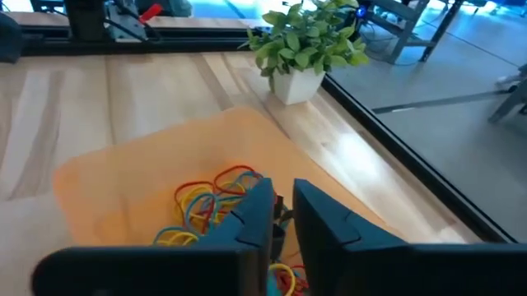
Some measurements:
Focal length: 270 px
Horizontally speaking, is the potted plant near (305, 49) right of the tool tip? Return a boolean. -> true
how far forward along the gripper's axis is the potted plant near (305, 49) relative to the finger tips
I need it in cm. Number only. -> 27.2
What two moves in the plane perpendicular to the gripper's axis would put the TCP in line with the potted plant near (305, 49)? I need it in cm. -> right 4.3, up 5.2
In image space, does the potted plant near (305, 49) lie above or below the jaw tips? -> above
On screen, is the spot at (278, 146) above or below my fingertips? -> above
